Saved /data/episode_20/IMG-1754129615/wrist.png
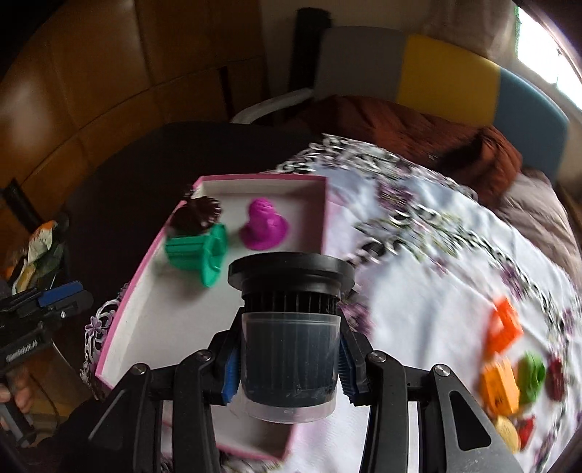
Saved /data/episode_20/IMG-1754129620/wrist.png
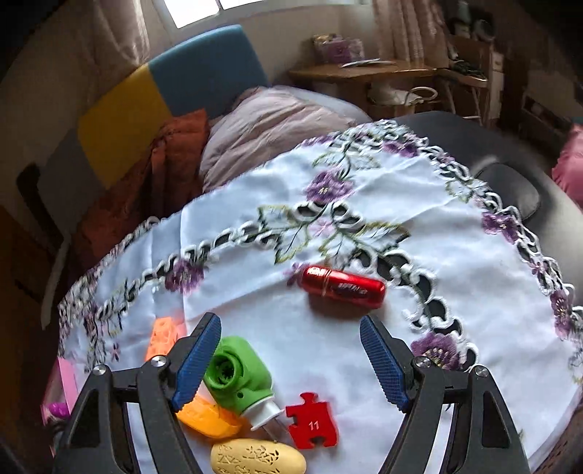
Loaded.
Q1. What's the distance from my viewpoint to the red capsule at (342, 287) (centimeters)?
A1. about 17.3 centimeters

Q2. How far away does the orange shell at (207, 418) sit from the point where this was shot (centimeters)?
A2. about 12.9 centimeters

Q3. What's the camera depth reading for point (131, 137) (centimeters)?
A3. about 56.6 centimeters

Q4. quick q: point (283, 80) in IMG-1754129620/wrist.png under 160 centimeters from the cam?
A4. yes

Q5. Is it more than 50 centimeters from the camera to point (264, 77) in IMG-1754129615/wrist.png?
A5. yes

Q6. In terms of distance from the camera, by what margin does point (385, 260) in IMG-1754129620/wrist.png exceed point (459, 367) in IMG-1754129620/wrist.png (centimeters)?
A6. about 7.5 centimeters

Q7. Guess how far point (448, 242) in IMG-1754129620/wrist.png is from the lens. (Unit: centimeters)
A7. about 18.4 centimeters

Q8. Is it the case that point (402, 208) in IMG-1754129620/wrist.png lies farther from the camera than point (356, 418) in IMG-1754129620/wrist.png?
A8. yes

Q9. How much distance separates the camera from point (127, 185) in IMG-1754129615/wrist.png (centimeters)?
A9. about 38.3 centimeters

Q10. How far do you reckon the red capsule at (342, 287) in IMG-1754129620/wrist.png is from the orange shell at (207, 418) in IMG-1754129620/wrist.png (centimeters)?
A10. about 15.0 centimeters

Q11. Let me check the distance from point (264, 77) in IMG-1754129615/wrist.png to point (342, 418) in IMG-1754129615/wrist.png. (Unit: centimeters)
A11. about 156.9 centimeters

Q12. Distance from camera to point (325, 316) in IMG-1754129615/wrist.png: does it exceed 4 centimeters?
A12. yes

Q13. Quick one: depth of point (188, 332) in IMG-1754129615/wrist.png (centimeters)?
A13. about 18.7 centimeters

